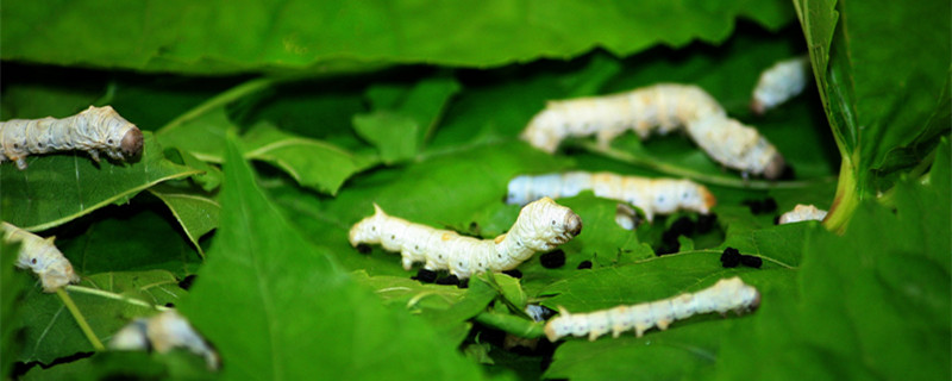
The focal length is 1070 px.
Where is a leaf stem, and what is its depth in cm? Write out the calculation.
Pixel: (694, 173)
Opposite edges: (580, 144), (834, 180)
Apparent size = √((834 - 580)² + (180 - 144)²) = 257 px
Actual size ≈ 6.4 cm
Distance = focal length × actual size / apparent size = 1070 × 6.4 / 257 = 26.6 cm
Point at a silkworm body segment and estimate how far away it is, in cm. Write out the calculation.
Pixel: (659, 119)
Opposite edges: (536, 114), (778, 152)
Apparent size = √((778 - 536)² + (152 - 114)²) = 245 px
Actual size ≈ 6.2 cm
Distance = focal length × actual size / apparent size = 1070 × 6.2 / 245 = 27.1 cm
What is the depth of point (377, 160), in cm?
24.6
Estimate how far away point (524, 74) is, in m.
0.28
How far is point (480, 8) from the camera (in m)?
0.26
